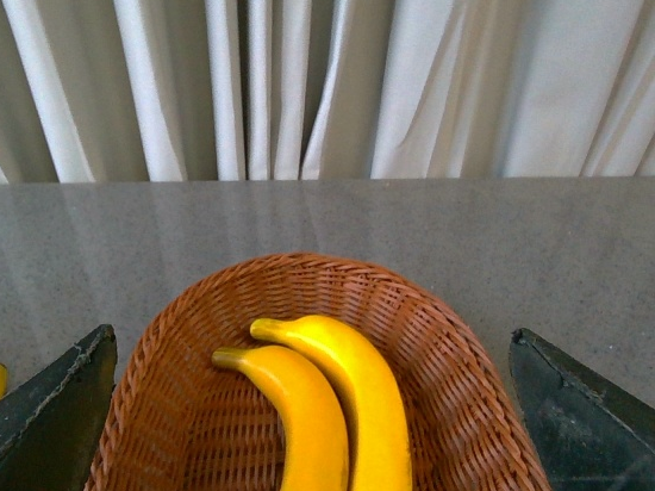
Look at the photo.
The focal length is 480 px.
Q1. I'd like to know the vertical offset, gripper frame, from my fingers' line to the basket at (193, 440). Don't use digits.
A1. Twenty-one centimetres down.

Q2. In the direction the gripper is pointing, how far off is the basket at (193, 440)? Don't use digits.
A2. Thirteen centimetres.

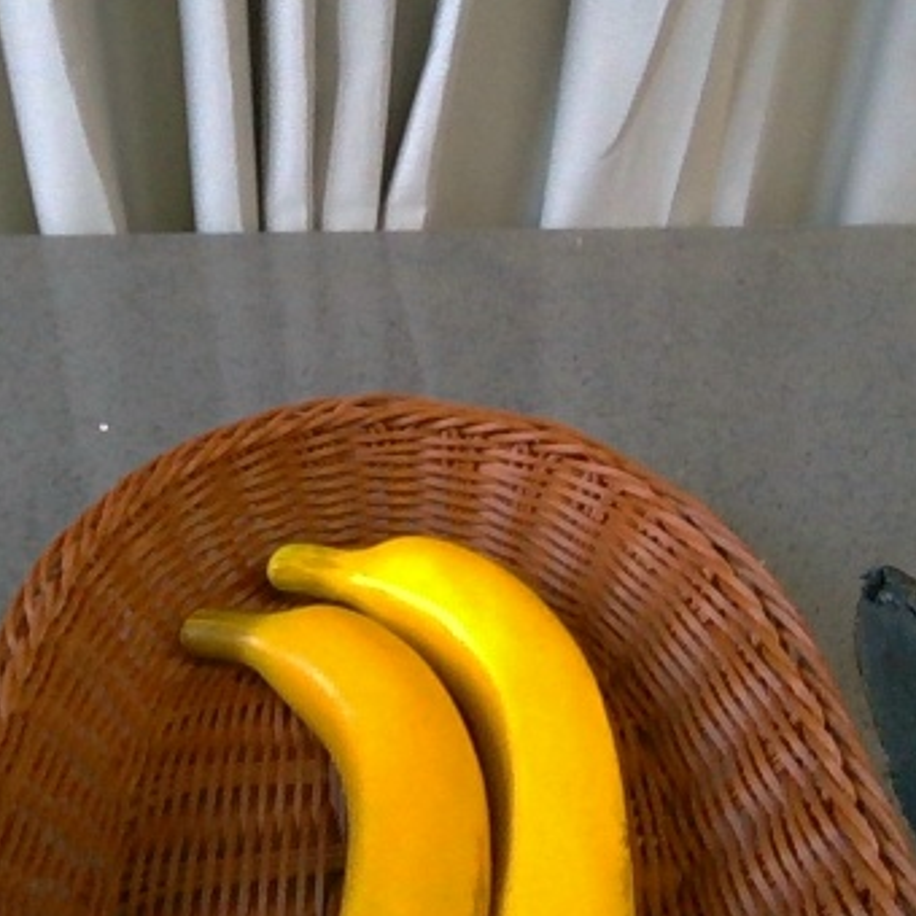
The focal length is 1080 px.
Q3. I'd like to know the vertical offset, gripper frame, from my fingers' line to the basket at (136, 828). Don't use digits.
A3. Twenty-one centimetres down.

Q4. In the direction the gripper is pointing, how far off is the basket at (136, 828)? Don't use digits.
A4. Thirteen centimetres.

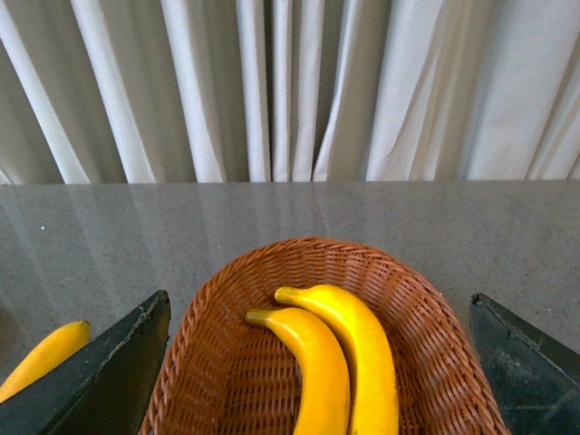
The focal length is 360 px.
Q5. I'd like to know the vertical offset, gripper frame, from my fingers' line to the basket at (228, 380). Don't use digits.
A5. Twenty-two centimetres down.

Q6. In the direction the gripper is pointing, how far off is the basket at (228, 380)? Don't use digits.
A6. Thirteen centimetres.

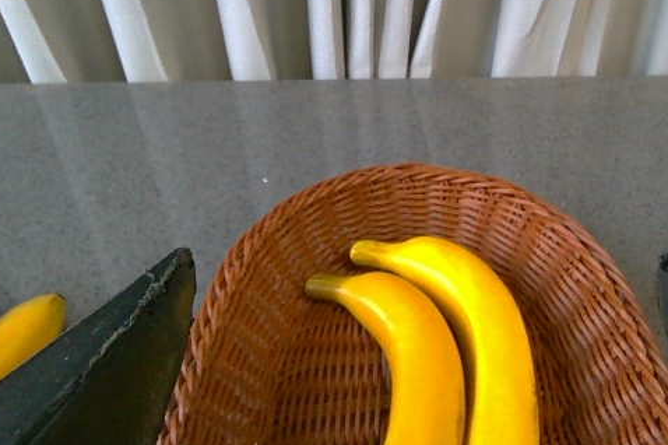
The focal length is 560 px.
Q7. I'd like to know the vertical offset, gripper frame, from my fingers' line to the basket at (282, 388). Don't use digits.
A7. Twenty-two centimetres down.

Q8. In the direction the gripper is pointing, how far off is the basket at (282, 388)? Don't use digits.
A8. Thirteen centimetres.

